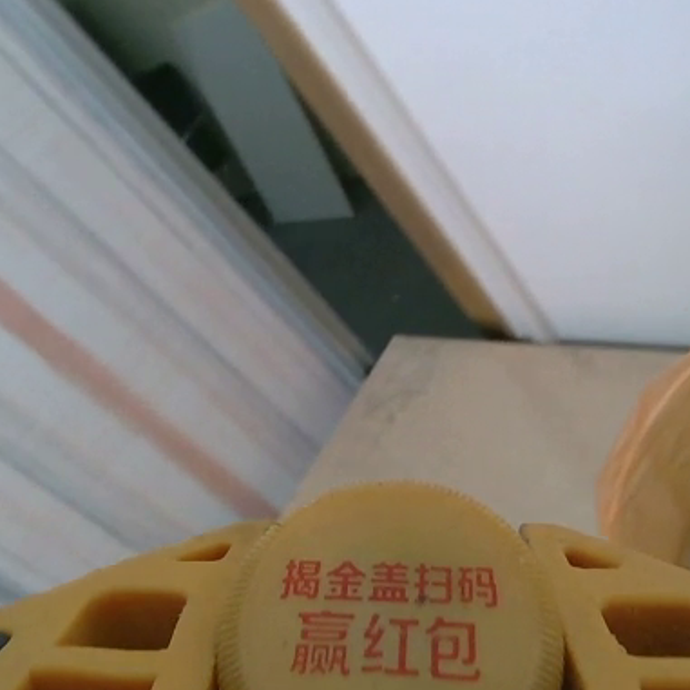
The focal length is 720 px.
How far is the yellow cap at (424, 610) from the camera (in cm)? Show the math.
Real size ≈ 3.0 cm
Edges: (227, 610), (555, 610)
Size in pixels = 555 - 227 = 328 px
Depth = focal length · real size / size in pixels = 720 · 3.0 / 328 = 6.6 cm
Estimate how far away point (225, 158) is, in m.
3.896
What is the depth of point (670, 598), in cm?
6.8
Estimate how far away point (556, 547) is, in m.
0.079
